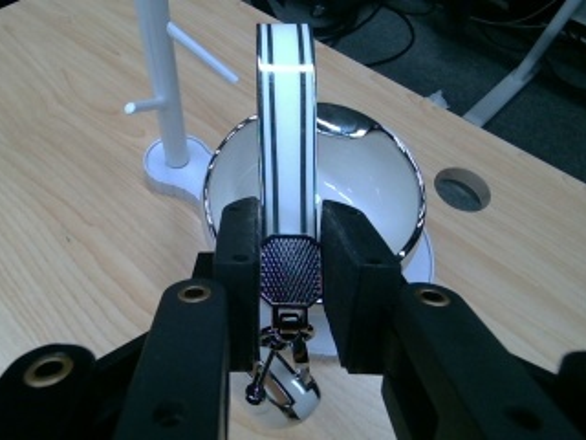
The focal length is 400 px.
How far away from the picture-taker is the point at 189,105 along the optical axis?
393mm

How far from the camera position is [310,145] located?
0.344 ft

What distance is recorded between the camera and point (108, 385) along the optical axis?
0.202 ft

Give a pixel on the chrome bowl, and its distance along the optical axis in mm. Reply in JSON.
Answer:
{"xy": [347, 173], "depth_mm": 279}

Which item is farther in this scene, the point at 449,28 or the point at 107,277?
the point at 449,28

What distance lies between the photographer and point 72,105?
1.240 ft

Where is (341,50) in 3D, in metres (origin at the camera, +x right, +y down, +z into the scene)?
(0.180, -0.642, 1.526)

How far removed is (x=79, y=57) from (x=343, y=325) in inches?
18.04

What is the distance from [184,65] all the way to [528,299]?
0.39 metres

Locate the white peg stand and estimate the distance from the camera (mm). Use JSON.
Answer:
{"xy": [163, 101], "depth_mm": 273}

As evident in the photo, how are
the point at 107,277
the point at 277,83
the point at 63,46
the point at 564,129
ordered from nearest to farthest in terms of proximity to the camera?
the point at 277,83 → the point at 107,277 → the point at 63,46 → the point at 564,129

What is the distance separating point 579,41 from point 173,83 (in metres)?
1.99

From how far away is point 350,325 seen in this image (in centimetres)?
8.2

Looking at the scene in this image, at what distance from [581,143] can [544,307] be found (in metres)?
1.37

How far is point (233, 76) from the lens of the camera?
0.25m

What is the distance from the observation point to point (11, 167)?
1.085 feet

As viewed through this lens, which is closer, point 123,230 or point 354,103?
point 123,230

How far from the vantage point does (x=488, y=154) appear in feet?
1.31

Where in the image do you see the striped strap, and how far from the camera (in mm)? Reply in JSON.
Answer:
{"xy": [284, 129], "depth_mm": 103}

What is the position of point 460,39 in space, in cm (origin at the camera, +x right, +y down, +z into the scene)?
(65.9, -71.6, 163.5)
